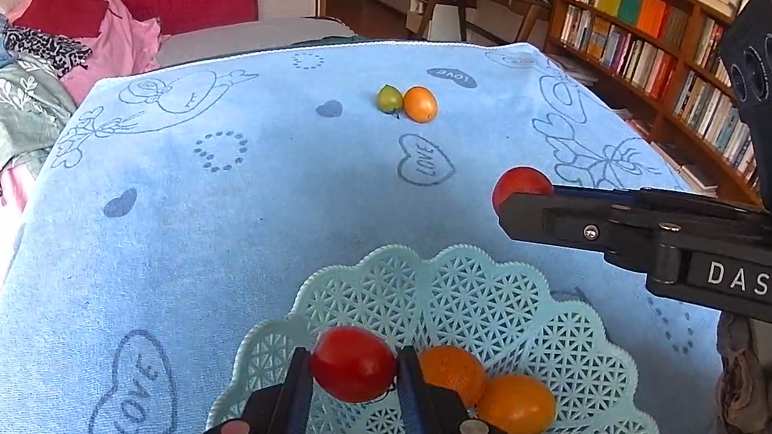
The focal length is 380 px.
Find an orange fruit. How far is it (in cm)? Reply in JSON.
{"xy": [516, 403], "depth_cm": 17.0}
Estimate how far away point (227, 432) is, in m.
0.076
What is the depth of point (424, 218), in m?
0.291
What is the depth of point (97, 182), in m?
0.288
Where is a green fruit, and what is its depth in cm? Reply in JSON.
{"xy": [390, 99], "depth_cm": 37.8}
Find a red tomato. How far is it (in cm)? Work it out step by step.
Position in the image: (352, 365)
Endpoints: (315, 346), (391, 384)
Size in the image = √((391 − 315)² + (384 − 346)²) = 85 px
True size ≈ 2.7 cm
Distance from the camera = focal length × true size ÷ size in the image = 380 × 2.7 ÷ 85 = 12.1 cm
